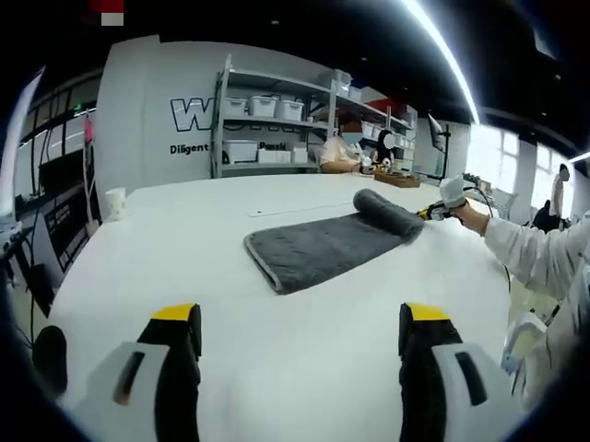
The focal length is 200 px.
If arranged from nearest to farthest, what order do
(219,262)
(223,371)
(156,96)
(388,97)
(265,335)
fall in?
(223,371) < (265,335) < (219,262) < (156,96) < (388,97)

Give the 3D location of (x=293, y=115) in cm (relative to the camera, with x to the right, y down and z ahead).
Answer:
(-7.1, -132.2, 218.4)

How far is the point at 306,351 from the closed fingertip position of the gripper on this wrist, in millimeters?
85

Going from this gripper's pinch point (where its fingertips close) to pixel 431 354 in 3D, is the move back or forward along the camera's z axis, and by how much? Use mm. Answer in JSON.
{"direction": "back", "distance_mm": 69}

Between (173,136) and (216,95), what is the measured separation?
782 millimetres

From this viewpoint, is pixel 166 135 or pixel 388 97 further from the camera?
pixel 388 97

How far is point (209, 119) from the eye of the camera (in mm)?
2147

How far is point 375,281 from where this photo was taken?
0.271 metres

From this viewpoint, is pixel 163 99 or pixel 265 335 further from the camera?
pixel 163 99

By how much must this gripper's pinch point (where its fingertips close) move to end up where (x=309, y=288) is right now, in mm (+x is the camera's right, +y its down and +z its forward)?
(16, 41, 129)

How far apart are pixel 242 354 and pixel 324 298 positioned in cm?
12.4

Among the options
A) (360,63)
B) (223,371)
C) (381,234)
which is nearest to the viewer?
(223,371)

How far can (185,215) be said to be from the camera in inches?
18.08

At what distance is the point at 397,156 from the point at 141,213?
5287mm

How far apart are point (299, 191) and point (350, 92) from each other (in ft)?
9.230

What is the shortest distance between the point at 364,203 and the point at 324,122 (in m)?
2.989

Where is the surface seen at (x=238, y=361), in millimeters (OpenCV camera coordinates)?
(-56, 130, 139)

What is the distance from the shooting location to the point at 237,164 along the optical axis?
2100 millimetres

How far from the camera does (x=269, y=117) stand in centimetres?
200.8

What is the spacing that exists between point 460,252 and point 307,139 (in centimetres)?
308.8

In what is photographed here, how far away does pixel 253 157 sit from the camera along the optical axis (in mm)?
2349

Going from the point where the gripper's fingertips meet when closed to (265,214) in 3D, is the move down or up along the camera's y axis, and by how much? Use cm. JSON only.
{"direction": "up", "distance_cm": 6.9}

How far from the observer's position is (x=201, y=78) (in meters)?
1.835

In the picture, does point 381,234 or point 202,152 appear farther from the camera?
point 202,152

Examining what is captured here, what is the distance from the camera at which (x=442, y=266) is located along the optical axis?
30.6 centimetres

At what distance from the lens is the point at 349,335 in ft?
0.586

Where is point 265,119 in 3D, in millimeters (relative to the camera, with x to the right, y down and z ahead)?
(-394, -1175, 2003)
